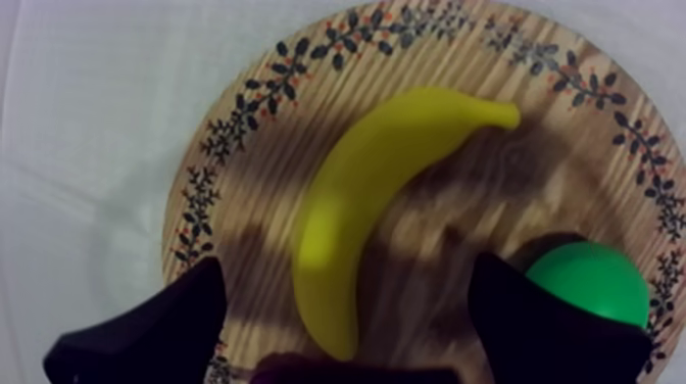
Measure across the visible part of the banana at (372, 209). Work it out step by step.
Real size ≈ 12.9 cm
Edges: (299, 313), (457, 92)
Size in the image = sqrt((457 - 299)^2 + (313 - 92)^2) = 272 px
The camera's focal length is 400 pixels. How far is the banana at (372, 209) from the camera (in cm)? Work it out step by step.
Distance = focal length * real size / size in the image = 400 * 12.9 / 272 = 19.0 cm
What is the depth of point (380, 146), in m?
0.17
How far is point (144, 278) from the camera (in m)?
0.24
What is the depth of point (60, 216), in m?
0.24
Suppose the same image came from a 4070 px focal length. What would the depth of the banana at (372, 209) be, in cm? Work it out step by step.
Distance = focal length * real size / size in the image = 4070 * 12.9 / 272 = 193.0 cm
